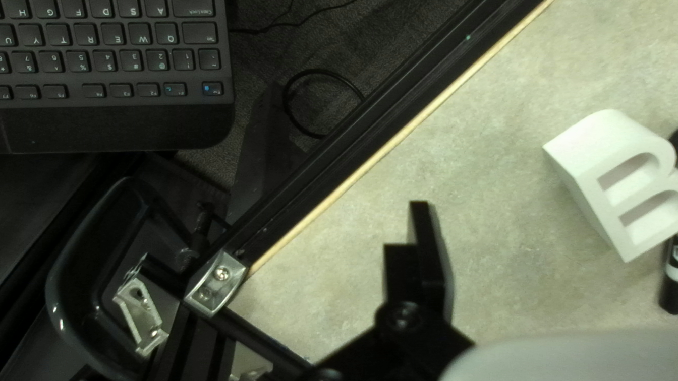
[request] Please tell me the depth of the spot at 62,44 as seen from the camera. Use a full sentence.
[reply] Seen from the camera, the spot at 62,44 lies at a depth of 17.4 in.
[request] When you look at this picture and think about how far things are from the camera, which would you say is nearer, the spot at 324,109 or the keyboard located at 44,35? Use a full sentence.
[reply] When the spot at 324,109 and the keyboard located at 44,35 are compared by distance to the camera, the closer is the keyboard located at 44,35.
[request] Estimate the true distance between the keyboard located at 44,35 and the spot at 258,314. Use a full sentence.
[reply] The Euclidean distance from the keyboard located at 44,35 to the spot at 258,314 measures 11.5 in.
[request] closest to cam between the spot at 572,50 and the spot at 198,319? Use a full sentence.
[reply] Between the spot at 572,50 and the spot at 198,319, the one closer to the camera is the spot at 572,50.
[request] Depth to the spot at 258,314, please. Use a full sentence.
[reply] The spot at 258,314 has a depth from the camera of 12.7 in.
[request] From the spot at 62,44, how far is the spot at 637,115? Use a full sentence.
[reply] The vector from the spot at 62,44 to the spot at 637,115 has a length of 16.4 in.
